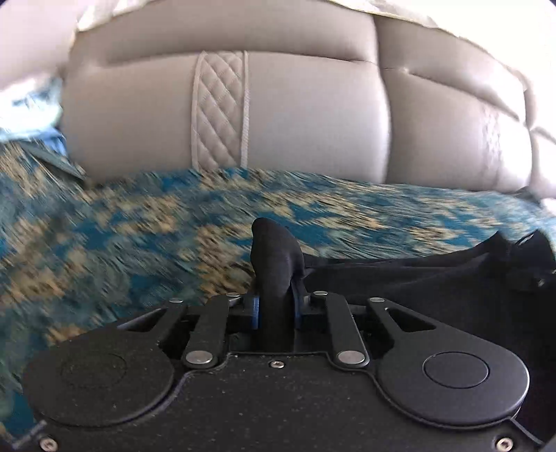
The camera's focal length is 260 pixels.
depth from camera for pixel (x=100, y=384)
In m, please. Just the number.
0.040

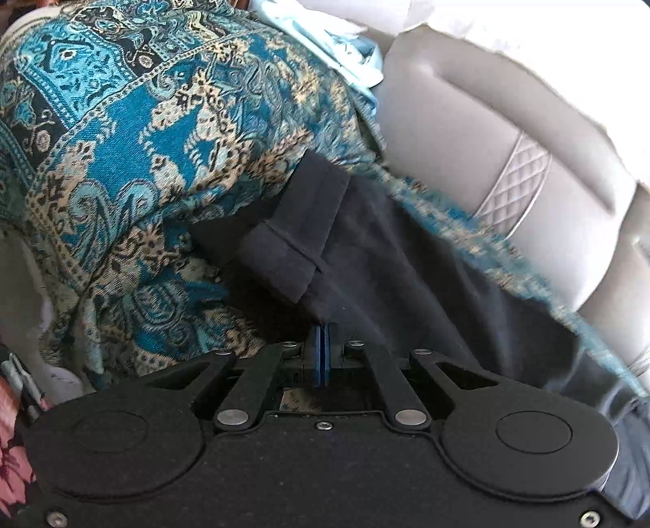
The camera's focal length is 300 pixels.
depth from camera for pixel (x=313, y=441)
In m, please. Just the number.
0.052

